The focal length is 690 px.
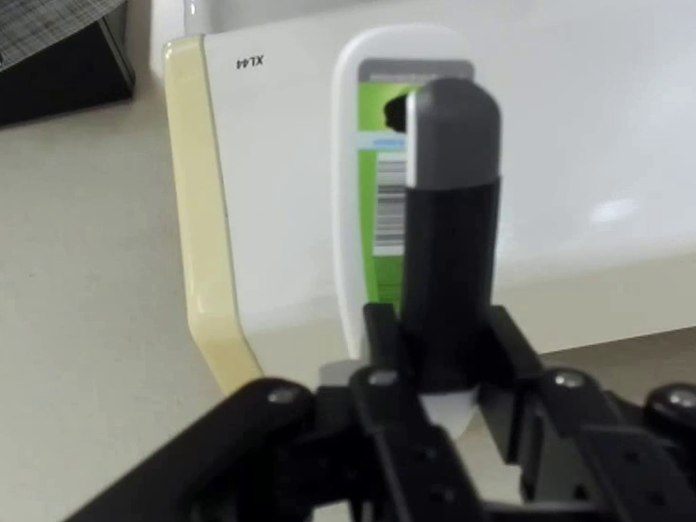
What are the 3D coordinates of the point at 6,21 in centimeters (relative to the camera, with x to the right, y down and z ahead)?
(-31.0, -21.7, 61.0)

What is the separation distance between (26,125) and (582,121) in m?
0.594

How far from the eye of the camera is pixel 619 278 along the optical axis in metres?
0.292

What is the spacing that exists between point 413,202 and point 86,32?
0.593m

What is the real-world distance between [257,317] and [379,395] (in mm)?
162

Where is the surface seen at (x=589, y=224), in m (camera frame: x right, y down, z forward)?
(0.098, -0.015, 0.286)

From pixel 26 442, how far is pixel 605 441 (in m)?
0.500

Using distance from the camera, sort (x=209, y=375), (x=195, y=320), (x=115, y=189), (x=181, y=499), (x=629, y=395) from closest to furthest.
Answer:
1. (x=181, y=499)
2. (x=195, y=320)
3. (x=629, y=395)
4. (x=209, y=375)
5. (x=115, y=189)

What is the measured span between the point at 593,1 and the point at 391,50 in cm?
19.5

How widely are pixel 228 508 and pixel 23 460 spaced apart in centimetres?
46.7

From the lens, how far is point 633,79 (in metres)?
0.306

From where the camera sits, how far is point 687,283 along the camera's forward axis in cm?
30.4

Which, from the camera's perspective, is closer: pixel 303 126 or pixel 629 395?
pixel 303 126

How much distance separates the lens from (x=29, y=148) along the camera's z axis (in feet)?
2.233

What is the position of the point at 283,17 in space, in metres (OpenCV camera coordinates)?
(-0.040, -0.149, 0.421)

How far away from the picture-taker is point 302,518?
12.2 centimetres

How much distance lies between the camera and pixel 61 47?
25.24 inches

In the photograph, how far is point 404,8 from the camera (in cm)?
32.6

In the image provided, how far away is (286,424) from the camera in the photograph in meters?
0.111

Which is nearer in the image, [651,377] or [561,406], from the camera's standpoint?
[561,406]

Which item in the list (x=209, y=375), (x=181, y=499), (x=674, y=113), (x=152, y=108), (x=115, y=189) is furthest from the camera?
(x=152, y=108)

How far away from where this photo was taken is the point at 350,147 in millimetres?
170

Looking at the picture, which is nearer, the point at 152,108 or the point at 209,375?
the point at 209,375
